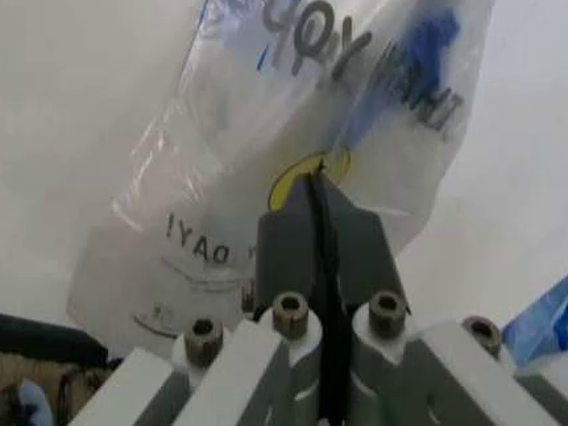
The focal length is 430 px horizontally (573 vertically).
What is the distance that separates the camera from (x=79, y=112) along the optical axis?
12.78 inches

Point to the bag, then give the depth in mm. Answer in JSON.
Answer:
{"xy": [344, 78], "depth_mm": 279}

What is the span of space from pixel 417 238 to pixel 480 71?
0.579 ft

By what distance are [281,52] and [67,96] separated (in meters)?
0.166

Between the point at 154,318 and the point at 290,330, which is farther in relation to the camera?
the point at 154,318

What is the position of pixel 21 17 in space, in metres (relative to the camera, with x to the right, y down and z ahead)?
(-0.174, -0.097, 0.275)

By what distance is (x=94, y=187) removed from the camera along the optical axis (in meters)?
0.370

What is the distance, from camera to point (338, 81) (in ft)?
0.912

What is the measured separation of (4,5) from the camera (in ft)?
0.880

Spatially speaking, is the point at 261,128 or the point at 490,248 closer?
the point at 261,128

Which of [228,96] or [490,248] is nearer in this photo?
[228,96]

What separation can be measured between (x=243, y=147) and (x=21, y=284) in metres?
0.295

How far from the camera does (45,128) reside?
327 mm

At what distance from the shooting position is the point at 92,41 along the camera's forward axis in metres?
0.294

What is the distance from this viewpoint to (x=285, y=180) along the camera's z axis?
0.302 m

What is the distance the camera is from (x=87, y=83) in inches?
12.29

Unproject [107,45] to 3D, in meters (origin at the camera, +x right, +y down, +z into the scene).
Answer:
(-0.126, -0.089, 0.298)

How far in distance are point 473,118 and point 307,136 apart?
20.5 cm
